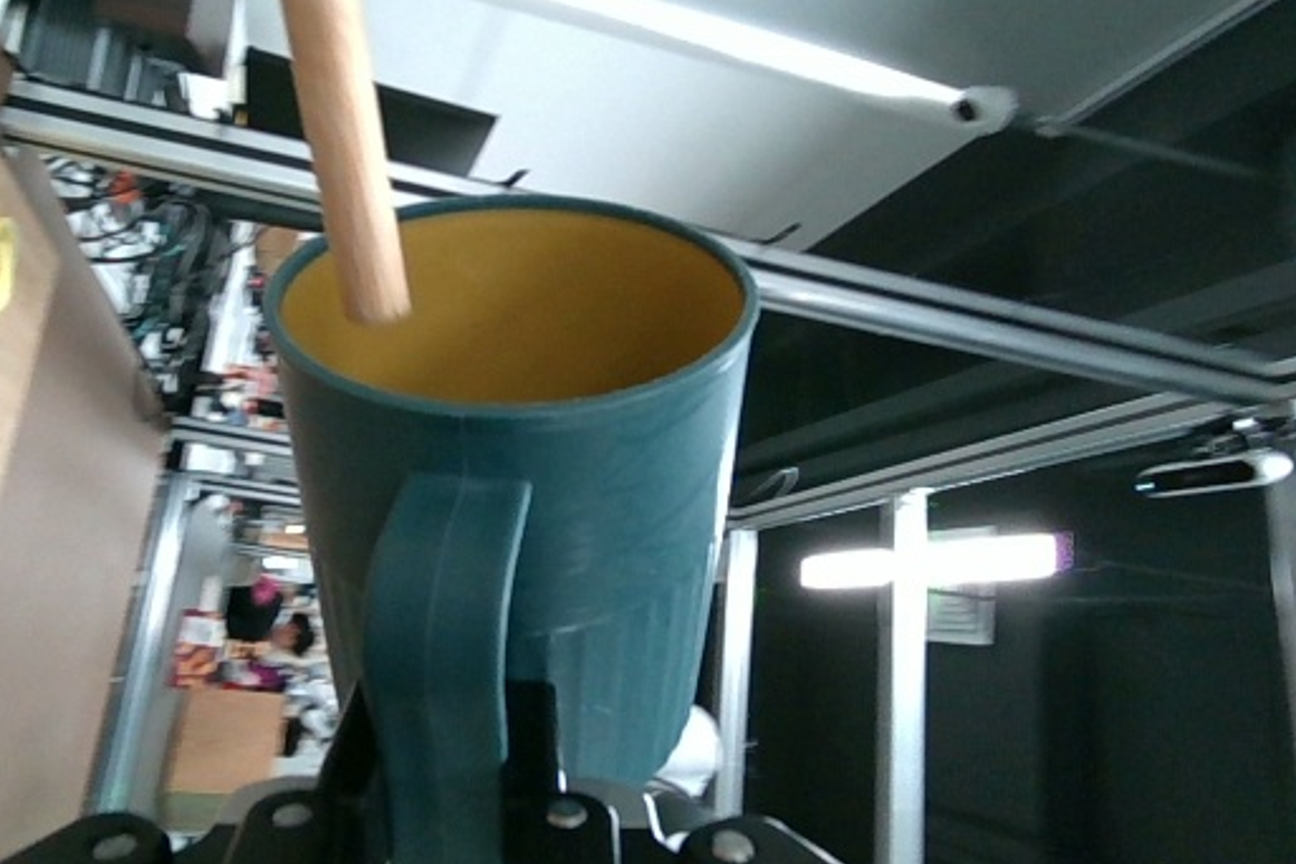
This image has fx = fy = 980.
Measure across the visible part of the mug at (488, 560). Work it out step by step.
True size ≈ 6.3 cm
Edge pixels: (321, 592), (720, 516)
Apparent size = √((720 − 321)² + (592 − 516)²) = 406 px
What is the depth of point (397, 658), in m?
0.114
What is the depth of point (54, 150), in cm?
70.8
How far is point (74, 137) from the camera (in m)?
0.694
